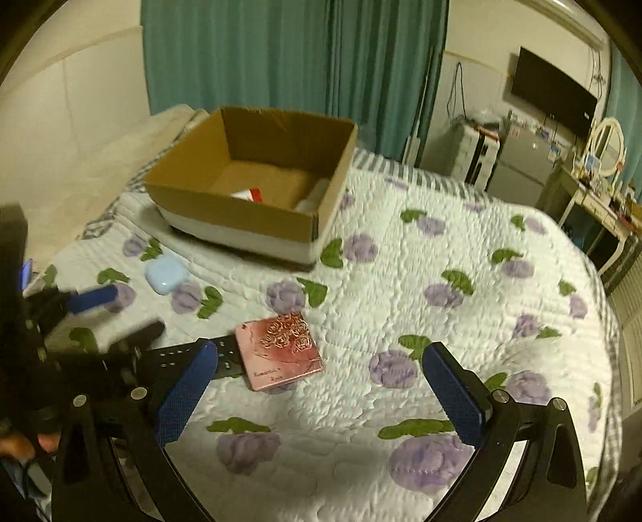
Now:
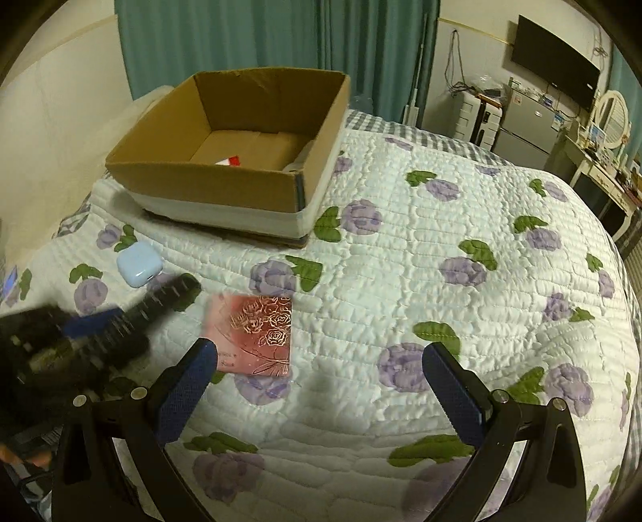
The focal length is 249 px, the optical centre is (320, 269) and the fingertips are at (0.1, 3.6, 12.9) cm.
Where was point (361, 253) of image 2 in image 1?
[359, 278]
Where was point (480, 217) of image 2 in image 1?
[462, 250]
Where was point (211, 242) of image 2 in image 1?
[232, 261]
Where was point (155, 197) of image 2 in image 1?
[184, 217]
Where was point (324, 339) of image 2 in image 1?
[326, 346]
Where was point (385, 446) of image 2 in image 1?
[375, 426]
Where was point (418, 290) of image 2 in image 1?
[405, 310]
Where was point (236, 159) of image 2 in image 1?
[257, 192]
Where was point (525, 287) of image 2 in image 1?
[496, 309]
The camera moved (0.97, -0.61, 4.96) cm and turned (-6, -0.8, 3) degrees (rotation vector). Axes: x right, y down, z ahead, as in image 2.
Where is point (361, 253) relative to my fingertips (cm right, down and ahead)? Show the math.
Same point in image 1: (359, 278)
Lens distortion: small
Without the rotation = (359, 278) rotated by (6, 0.8, -3) degrees = (362, 250)
Parallax in y = 250 − 253 = -3 px, too small to triangulate
Estimated depth ≈ 23.1 cm
Right of the camera = (x − centre x) × depth / focal length = (361 − 320) × 23.1 / 249 = 3.8 cm
Down from the camera = (y − centre y) × depth / focal length = (253 − 269) × 23.1 / 249 = -1.5 cm
From the fingertips = (right, down, depth) − fingertips = (3.8, -1.5, 23.1) − (0.1, 3.6, 12.9) = (3.7, -5.1, 10.2) cm
If I closed now, would that point be between the fingertips? no
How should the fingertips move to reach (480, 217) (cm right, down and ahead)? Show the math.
Same point in image 1: (462, 250)
Lens distortion: too large to triangulate
Estimated depth ≈ 23.5 cm
Right of the camera ≈ 18.1 cm
Down from the camera ≈ -5.9 cm
From the fingertips = (right, down, depth) − fingertips = (18.1, -5.9, 23.5) − (0.1, 3.6, 12.9) = (18.0, -9.5, 10.6) cm
If I closed now, would that point be between the fingertips? no
